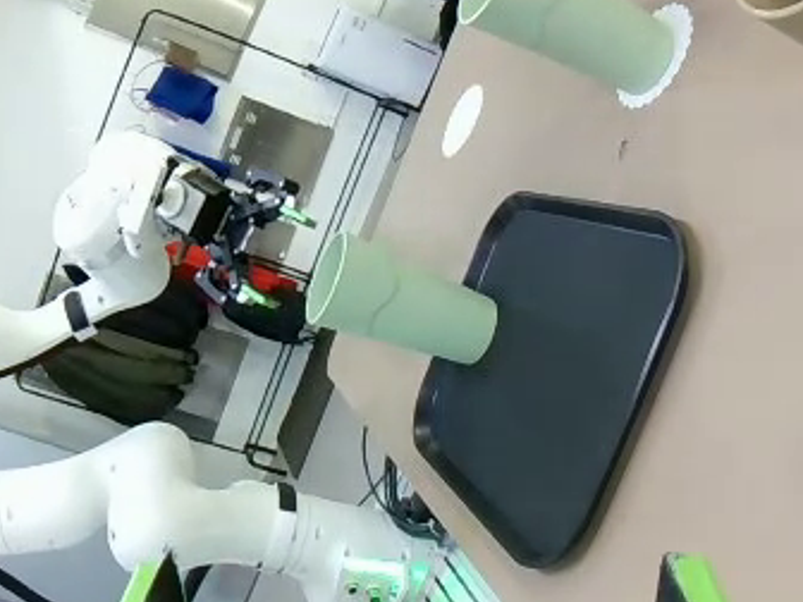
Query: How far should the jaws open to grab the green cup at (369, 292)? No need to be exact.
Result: About 0.07 m across.
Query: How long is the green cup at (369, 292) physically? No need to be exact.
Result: Probably 0.17 m.
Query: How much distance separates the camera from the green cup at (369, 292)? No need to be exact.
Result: About 0.72 m.
